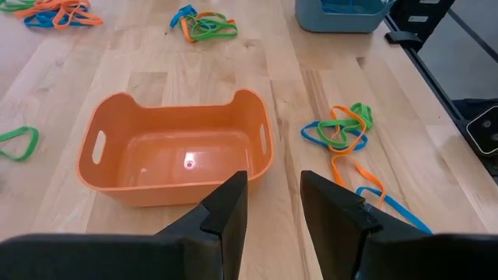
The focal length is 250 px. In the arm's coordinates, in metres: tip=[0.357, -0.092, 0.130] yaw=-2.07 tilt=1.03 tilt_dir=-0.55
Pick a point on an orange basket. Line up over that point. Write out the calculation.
Orange basket: pixel (175, 152)
Where the gripper would land: (250, 263)
Gap right in the image ≈ -0.081 m
Gap up in the image ≈ 0.106 m
Image right, in the arm's axes = (cos(yaw), sin(yaw)) = (cos(-2.07), sin(-2.07)) = (-0.479, -0.878)
Image up, in the arm's axes = (-sin(yaw), cos(yaw)) = (0.878, -0.479)
Move = gap right × image right + gap up × image up = -0.081 × (-0.479, -0.878) + 0.106 × (0.878, -0.479) = (0.132, 0.020) m
Goal = tip + move = (0.357, -0.092) + (0.132, 0.020) = (0.489, -0.072) m
Length of the move = √(0.132² + 0.020²) = 0.134 m
Lined up before the move (within 0.02 m)? 0.134 ≥ 0.02, so no
